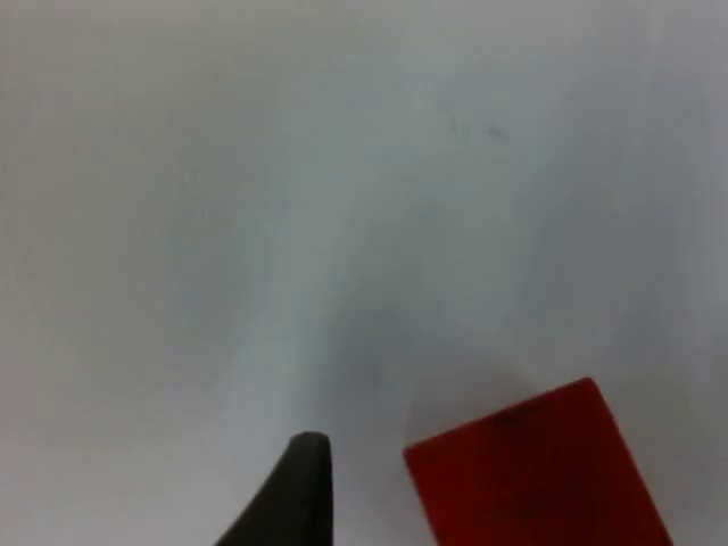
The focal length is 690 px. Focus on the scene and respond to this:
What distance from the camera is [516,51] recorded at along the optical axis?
10.04 inches

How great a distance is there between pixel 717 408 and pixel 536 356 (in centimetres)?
5.5

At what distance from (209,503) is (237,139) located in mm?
125

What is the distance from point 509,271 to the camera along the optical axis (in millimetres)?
229

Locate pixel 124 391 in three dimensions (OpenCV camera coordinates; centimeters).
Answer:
(-7.5, 3.1, 22.1)

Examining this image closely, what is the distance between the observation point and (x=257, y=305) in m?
0.229

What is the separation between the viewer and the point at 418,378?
0.717 feet

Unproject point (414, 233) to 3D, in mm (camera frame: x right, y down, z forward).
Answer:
(18, -20, 235)

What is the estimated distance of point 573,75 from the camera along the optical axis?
0.823 feet

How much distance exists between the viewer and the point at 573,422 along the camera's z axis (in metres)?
0.161

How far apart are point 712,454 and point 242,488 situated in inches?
5.53

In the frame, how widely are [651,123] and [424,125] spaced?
7.8cm

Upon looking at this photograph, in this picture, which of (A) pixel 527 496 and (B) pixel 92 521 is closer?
(A) pixel 527 496

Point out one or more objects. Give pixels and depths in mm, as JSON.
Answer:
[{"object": "red block", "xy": [540, 471], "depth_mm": 158}]

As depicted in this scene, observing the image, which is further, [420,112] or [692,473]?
[420,112]

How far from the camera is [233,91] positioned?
10.07 inches

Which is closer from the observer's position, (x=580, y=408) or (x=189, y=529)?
(x=580, y=408)

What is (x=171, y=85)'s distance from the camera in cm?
25.8
